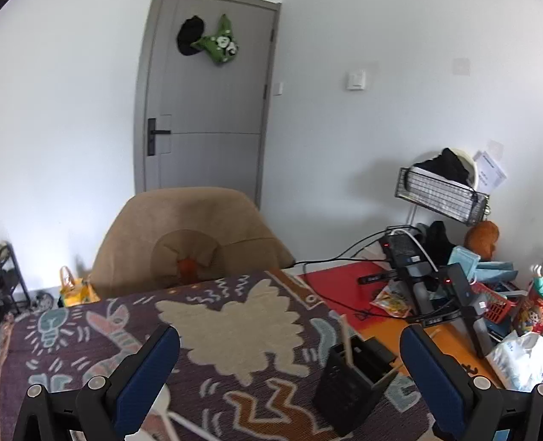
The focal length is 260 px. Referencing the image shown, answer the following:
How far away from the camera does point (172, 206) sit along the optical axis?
2.308 feet

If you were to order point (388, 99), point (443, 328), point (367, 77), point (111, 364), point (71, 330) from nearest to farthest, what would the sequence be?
1. point (111, 364)
2. point (71, 330)
3. point (443, 328)
4. point (388, 99)
5. point (367, 77)

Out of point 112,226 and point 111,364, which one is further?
point 112,226

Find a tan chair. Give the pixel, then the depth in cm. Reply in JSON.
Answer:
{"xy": [189, 240], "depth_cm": 71.0}

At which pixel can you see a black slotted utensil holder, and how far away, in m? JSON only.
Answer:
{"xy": [350, 384], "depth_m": 0.233}

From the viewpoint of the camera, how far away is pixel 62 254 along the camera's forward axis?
1363 millimetres

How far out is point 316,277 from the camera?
25.14 inches

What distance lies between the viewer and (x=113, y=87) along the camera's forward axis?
1.219m

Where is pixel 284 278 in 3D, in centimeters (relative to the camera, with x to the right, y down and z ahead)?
(3.0, 13.7, 61.6)

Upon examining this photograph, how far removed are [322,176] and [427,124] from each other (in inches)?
24.40

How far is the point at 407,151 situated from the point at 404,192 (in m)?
0.225

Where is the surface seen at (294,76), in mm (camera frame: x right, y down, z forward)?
(125, -874, 1411)

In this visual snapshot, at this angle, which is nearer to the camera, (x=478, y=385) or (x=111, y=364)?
(x=478, y=385)

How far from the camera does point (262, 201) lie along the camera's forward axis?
192.9cm

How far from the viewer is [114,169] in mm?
1402

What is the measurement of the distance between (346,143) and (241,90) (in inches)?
35.48

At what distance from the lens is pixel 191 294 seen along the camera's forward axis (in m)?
0.531

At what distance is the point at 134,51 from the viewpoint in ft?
3.886

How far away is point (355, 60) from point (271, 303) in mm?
1076
